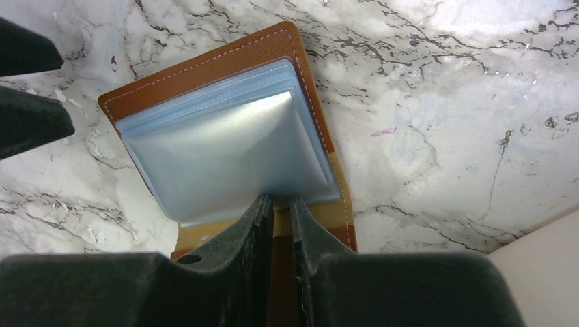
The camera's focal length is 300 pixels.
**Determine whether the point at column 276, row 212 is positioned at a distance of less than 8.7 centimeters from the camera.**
no

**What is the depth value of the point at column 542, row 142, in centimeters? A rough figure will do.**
12 centimeters

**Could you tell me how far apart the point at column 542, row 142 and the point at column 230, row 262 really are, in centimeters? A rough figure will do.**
13 centimeters

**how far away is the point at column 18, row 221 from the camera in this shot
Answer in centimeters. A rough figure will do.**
22 centimeters

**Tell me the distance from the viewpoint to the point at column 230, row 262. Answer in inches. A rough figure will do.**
3 inches

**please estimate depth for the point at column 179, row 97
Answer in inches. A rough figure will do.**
5 inches

